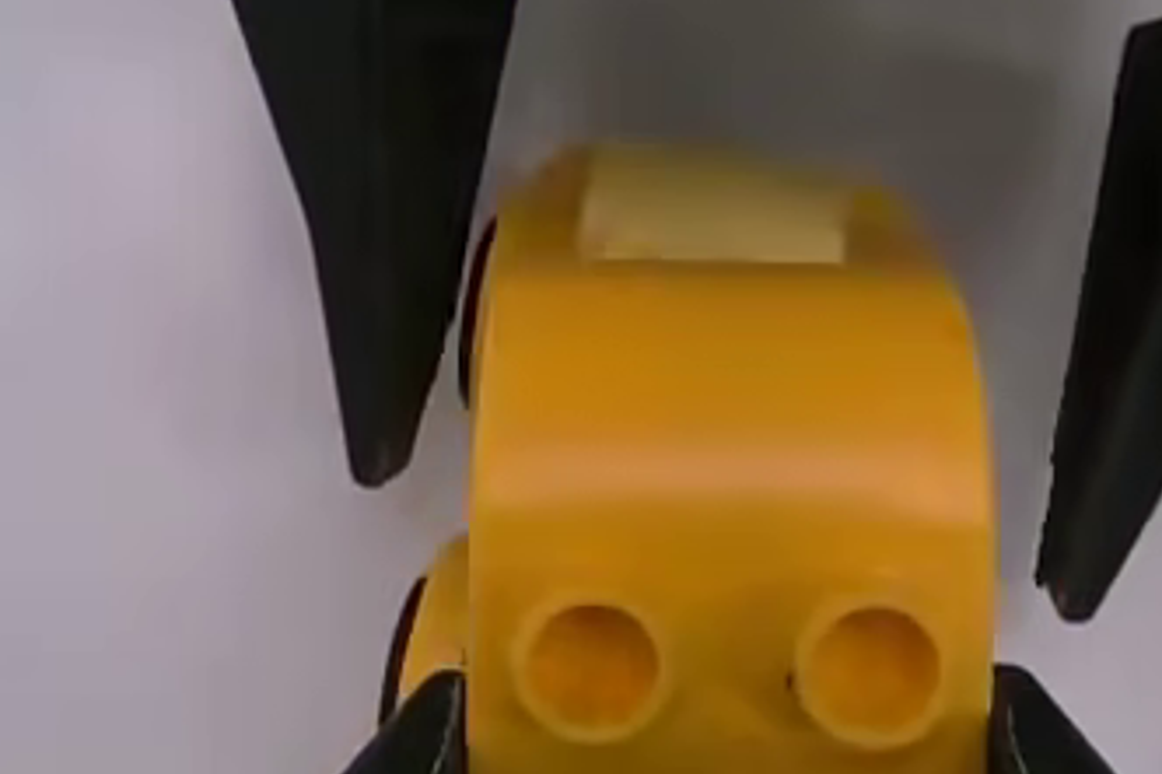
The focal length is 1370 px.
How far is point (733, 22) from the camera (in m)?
0.21
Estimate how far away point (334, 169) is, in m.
0.14
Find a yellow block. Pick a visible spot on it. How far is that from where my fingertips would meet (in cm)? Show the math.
Where the fingertips would meet: at (702, 751), depth ≈ 9.5 cm
Yellow block: at (729, 471), depth ≈ 8.4 cm
Forward = object depth − fingertip depth = 8.4 − 9.5 = -1.1 cm
Right of the fingertips ≈ 0.2 cm
Down from the fingertips ≈ -2.1 cm
Total distance = √(forward² + right² + down²) = √((-1.1)² + 0.2² + (-2.1)²) = 2.4 cm
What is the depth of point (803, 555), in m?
0.08
